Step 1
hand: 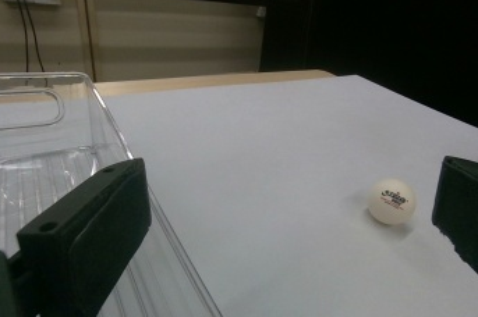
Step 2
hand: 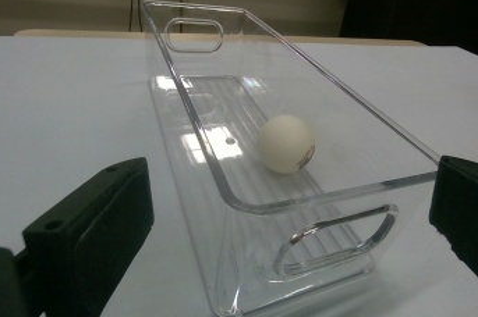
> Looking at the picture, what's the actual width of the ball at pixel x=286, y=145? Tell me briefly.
Just about 3.8 centimeters.
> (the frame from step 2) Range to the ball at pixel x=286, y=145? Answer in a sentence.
It's about 19.6 centimeters away.
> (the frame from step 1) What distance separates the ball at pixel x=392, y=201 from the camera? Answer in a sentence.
The depth is 24.4 centimeters.
